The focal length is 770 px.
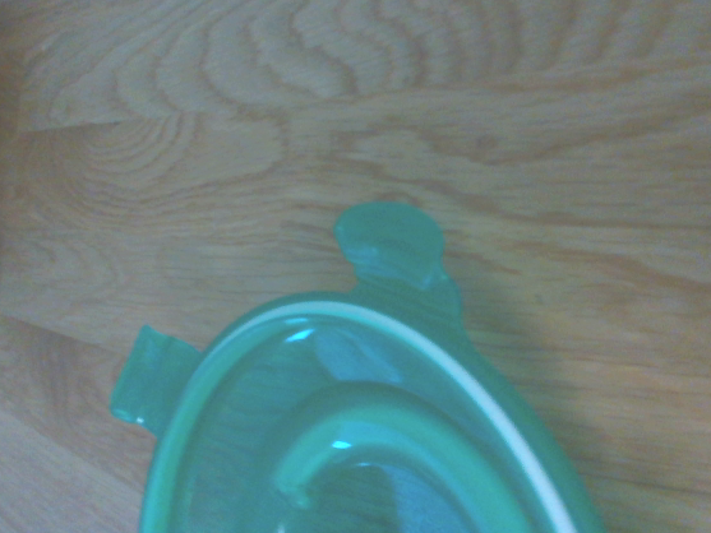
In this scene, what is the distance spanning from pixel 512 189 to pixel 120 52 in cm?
23.1

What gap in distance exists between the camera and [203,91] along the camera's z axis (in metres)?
0.302

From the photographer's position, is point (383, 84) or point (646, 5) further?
point (383, 84)

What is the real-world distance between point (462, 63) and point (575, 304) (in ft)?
0.241

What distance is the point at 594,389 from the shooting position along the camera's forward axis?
0.176 meters

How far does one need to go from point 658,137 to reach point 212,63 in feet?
0.604

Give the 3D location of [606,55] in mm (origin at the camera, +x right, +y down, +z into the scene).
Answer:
(58, -49, 179)

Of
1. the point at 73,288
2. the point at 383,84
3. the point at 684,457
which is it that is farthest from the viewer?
the point at 73,288

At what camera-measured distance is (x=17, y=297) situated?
1.367ft

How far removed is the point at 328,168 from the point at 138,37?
0.490ft

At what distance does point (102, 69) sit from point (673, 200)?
285 mm

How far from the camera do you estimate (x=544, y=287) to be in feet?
0.613

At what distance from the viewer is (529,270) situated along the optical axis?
190 millimetres

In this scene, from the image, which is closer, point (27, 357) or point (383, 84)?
point (383, 84)

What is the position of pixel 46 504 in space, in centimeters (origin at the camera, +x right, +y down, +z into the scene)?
(-14.6, 11.2, 37.0)

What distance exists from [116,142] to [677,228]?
26.0 cm

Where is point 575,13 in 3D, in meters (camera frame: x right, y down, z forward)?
(0.052, -0.061, 0.185)

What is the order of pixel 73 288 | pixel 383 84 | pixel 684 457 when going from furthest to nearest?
pixel 73 288, pixel 383 84, pixel 684 457

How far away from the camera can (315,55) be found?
0.254 m

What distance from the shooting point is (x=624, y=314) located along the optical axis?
0.172 metres

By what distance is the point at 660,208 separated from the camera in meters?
0.168

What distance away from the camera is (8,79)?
452mm
